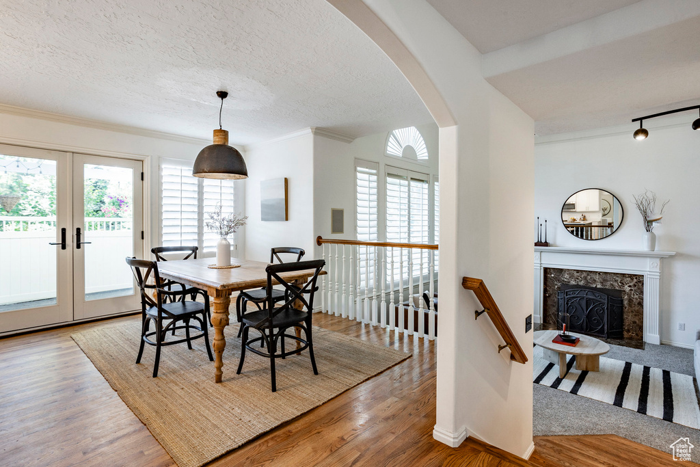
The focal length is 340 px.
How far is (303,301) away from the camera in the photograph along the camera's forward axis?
8.68 ft

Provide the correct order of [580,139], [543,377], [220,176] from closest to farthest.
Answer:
[220,176]
[543,377]
[580,139]

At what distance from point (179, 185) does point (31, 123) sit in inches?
64.2

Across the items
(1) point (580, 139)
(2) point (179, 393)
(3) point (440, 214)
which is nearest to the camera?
(3) point (440, 214)

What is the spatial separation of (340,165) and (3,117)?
3723 millimetres

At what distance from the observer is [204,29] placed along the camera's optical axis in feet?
7.03

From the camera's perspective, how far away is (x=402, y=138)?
20.0 ft

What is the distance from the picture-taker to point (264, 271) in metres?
3.06

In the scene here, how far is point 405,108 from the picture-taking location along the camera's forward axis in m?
3.60

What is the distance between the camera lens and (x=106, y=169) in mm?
4320

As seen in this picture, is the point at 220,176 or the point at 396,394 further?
the point at 220,176

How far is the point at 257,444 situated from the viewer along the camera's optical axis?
187 cm

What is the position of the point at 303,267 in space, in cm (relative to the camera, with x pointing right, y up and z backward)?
(-34, -25, -253)

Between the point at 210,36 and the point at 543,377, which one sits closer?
the point at 210,36

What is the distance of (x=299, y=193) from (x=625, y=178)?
4.63m

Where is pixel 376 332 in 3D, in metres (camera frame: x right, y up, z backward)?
(0.29, -1.10, -3.78)

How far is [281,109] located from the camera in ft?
12.1

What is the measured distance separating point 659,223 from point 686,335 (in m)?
1.48

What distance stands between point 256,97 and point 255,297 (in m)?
1.91

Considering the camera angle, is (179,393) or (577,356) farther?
(577,356)

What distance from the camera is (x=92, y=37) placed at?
2.25 metres

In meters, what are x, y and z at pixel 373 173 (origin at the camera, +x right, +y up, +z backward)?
(0.37, 0.95, -5.41)

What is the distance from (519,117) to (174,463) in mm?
3192
